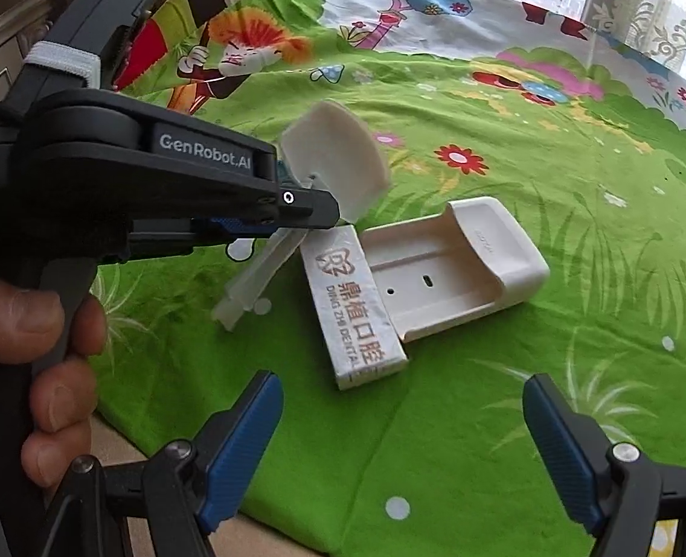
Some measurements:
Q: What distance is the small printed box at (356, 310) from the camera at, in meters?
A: It's roughly 0.157 meters from the lens.
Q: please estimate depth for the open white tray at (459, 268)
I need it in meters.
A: Roughly 0.176 meters from the viewpoint.
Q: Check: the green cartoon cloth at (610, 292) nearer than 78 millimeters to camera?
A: No
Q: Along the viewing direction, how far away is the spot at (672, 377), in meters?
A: The depth is 0.140 meters.
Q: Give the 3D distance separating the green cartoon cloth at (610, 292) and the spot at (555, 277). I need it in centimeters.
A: Estimated: 3.8 centimeters.
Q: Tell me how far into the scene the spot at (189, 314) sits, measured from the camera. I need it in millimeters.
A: It's roughly 179 millimeters from the lens.
